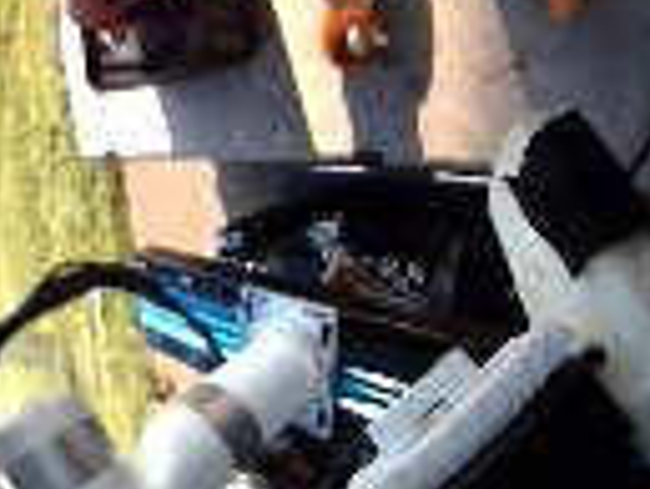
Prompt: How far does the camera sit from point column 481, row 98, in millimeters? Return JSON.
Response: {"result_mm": 459}

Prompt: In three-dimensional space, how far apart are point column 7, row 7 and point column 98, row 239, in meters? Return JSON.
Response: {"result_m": 1.817}

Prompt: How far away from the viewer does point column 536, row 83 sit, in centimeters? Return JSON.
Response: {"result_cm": 42.2}

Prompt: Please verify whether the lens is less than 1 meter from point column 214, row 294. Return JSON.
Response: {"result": true}

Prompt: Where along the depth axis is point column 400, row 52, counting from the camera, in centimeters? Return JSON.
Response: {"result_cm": 47.9}

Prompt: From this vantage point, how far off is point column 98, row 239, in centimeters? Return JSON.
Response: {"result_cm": 186.0}

